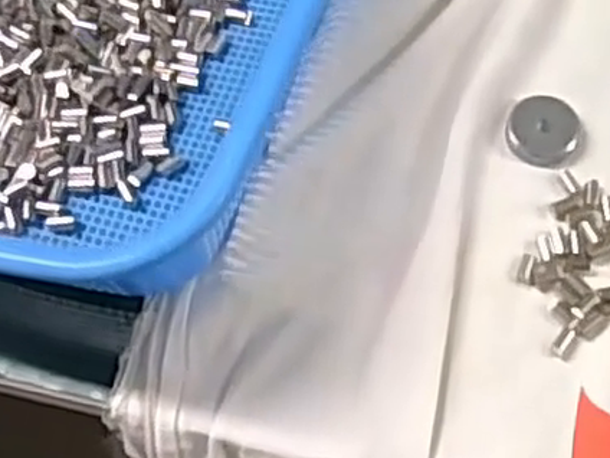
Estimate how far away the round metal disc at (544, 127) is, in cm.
40.5
